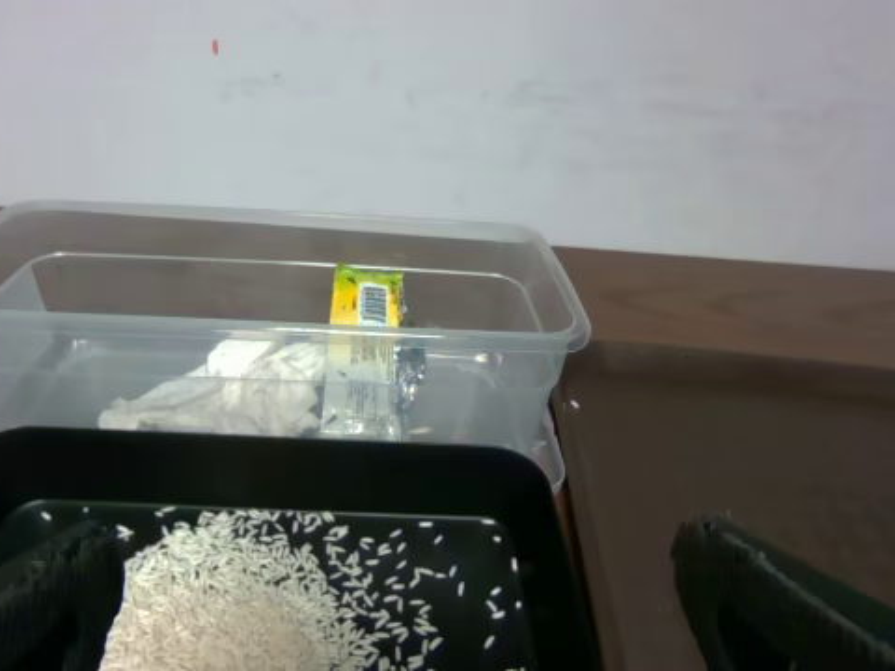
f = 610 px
**Question:** how far do I still have to push forward to be even with the black tray located at column 60, row 472
Report lengths in mm.
**Answer:** 168 millimetres.

**Question:** What's the sideways correction so the jaws line up with the black tray located at column 60, row 472 in mm?
**Answer:** Left 166 millimetres.

